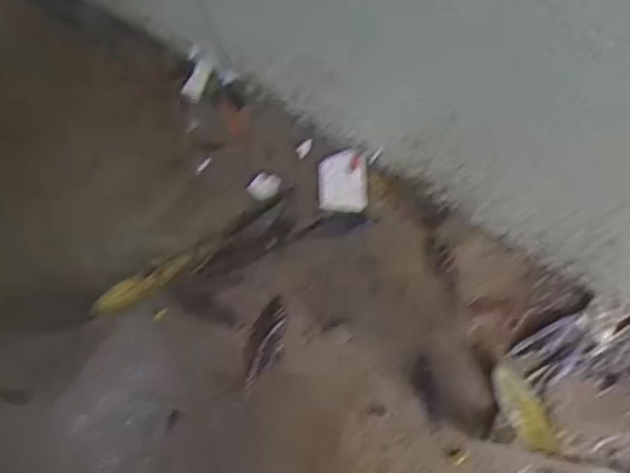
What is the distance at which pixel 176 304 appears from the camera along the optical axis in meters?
0.748

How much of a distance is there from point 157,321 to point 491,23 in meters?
0.540

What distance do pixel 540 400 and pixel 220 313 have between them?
1.330 feet

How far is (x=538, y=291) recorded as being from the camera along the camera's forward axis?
70.9 centimetres

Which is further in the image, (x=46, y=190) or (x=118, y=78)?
(x=118, y=78)

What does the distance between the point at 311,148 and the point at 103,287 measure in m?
0.317

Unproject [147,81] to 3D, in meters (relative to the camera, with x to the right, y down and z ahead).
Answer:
(-0.237, -0.219, 0.816)

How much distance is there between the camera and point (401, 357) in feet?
2.335

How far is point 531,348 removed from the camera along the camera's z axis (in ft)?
2.330

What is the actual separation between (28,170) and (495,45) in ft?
1.836

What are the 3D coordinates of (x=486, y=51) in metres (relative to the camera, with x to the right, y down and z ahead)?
(0.192, -0.207, 0.647)

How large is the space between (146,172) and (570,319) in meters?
0.585

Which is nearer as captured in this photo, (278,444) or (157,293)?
(278,444)

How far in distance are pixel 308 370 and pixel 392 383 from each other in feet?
0.343

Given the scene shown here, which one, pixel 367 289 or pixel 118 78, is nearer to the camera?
pixel 367 289

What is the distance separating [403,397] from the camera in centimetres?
70.7

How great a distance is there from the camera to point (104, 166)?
0.764 meters

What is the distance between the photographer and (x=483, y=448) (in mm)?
691

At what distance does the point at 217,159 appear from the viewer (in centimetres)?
75.9

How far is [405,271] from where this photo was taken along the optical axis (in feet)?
2.369

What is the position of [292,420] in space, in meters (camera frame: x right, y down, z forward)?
(-0.026, 0.217, 0.681)
